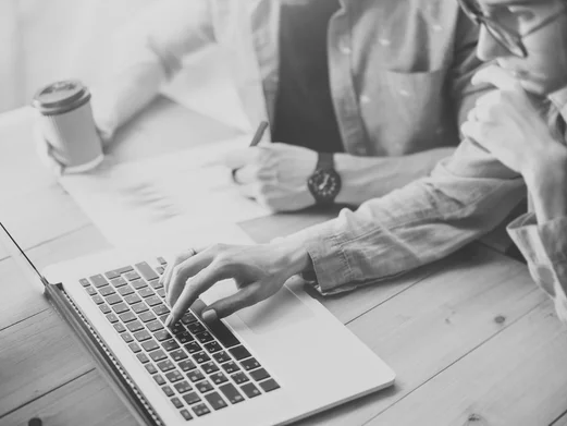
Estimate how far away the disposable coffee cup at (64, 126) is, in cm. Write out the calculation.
Opposite edges: (59, 80), (80, 172)
Actual size ≈ 13.6 cm
Apparent size = sqrt((80 - 59)^2 + (172 - 80)^2) = 94 px
Focal length ≈ 800 px
Depth = focal length * actual size / apparent size = 800 * 13.6 / 94 = 115.7 cm
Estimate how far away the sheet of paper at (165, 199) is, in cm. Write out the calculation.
Opposite edges: (59, 180), (248, 141)
Actual size ≈ 26.9 cm
Apparent size = sqrt((248 - 59)^2 + (180 - 141)^2) = 193 px
Depth = focal length * actual size / apparent size = 800 * 26.9 / 193 = 111.5 cm
